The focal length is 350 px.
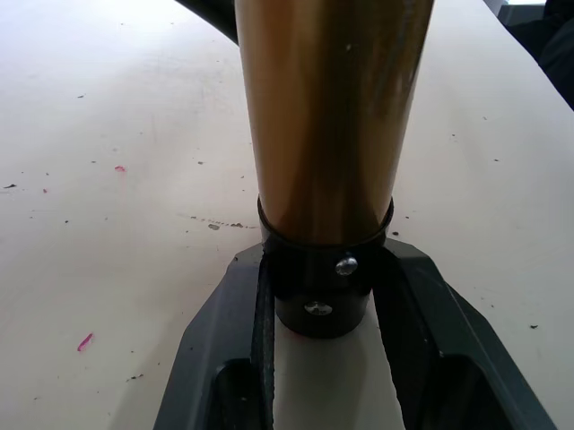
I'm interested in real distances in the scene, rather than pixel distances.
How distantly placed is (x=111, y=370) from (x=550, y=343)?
0.109 m

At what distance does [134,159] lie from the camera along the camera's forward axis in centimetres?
14.1

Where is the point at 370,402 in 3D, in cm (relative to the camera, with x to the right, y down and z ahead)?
(2.0, 4.4, 8.1)

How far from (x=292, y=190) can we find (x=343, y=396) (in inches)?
2.04

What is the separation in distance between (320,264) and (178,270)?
5.0cm

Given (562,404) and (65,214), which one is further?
(65,214)

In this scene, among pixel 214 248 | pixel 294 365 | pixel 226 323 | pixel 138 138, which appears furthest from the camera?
pixel 138 138

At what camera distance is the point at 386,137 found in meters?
0.060

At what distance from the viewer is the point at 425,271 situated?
73 mm

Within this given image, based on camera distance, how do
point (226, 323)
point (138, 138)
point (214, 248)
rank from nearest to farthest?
point (226, 323), point (214, 248), point (138, 138)

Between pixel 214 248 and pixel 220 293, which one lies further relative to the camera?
pixel 214 248

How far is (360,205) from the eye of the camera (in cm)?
6.7

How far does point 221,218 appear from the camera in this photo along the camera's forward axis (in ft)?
0.390

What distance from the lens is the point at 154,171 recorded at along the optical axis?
13.6 cm

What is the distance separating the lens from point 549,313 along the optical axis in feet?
0.308

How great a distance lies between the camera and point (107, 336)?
3.57 inches

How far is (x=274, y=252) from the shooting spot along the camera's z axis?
3.08 inches

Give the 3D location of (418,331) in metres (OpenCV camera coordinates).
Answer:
(0.024, 0.021, 0.064)

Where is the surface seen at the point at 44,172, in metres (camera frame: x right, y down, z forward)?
(-0.093, -0.016, 0.136)

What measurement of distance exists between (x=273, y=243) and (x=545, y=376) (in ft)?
0.236

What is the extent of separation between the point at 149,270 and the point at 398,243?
0.233 feet

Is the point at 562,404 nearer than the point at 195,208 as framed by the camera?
Yes
